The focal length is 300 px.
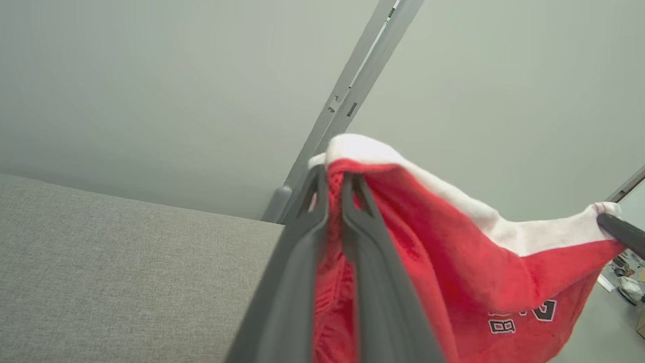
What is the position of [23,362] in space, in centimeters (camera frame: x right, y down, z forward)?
(-21.7, 13.2, 21.3)

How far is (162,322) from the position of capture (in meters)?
0.282

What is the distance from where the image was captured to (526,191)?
0.935 meters

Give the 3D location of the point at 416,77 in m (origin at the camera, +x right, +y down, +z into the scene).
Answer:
(0.198, -0.220, 0.620)

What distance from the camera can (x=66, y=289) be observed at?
0.262m

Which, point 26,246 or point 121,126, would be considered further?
point 121,126

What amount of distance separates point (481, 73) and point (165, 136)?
684 mm

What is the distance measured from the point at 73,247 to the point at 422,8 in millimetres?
628

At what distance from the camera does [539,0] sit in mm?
560

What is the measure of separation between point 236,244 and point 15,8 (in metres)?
0.497

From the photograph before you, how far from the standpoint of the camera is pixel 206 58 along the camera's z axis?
1.695 ft

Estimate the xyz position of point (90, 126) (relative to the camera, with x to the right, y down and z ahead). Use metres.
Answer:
(-0.441, -0.105, 0.552)

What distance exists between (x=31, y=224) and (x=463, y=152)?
83.0cm

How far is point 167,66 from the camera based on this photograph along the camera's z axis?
51.2 cm

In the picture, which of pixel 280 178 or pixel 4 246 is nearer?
pixel 4 246

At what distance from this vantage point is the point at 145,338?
26.5 cm

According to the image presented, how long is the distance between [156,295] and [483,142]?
77.8cm

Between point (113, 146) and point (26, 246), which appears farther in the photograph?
point (113, 146)

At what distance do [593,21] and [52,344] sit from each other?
1.012 m

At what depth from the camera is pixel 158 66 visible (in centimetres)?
50.9

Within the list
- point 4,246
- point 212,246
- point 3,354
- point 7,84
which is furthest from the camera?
point 7,84

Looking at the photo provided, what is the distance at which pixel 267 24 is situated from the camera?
0.501 m

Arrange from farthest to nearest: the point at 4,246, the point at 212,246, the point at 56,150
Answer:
the point at 56,150, the point at 212,246, the point at 4,246
